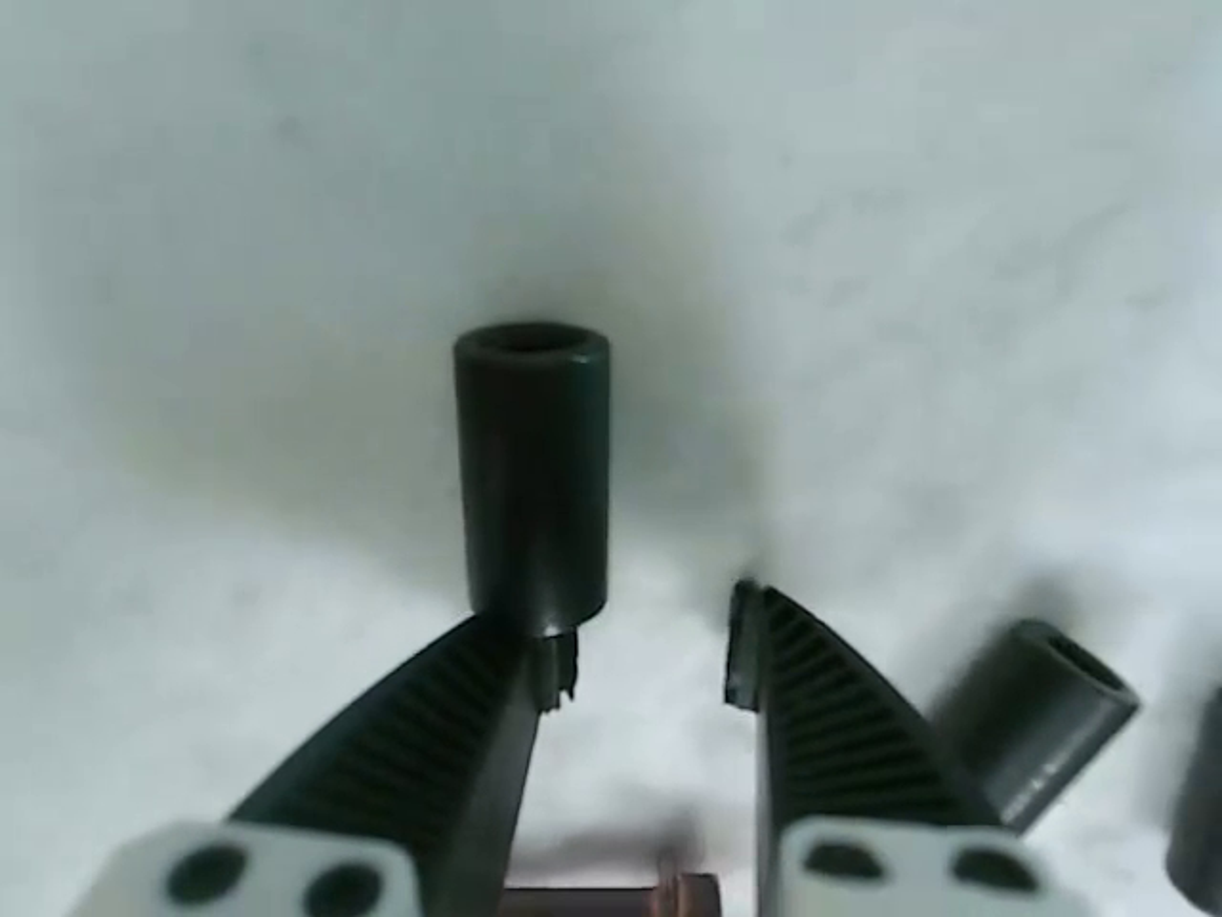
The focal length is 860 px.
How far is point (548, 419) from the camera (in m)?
0.101
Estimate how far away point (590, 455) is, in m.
0.106
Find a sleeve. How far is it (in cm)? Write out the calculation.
Location: (531, 469)
Edge pixels: (532, 321), (532, 633)
Apparent size = 633 - 321 = 312 px
Physical size ~ 4.1 cm
Depth = focal length * physical size / apparent size = 860 * 4.1 / 312 = 11.3 cm
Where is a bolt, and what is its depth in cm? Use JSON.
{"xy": [611, 891], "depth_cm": 14.3}
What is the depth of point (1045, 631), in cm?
12.3
